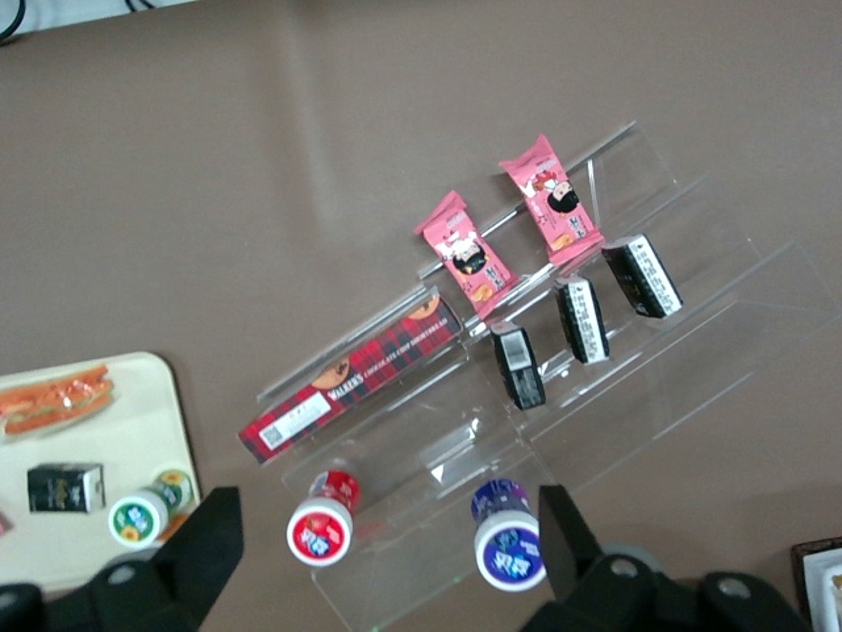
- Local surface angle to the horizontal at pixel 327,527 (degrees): 7
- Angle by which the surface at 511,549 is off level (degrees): 6
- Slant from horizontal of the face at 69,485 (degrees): 2
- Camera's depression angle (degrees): 85
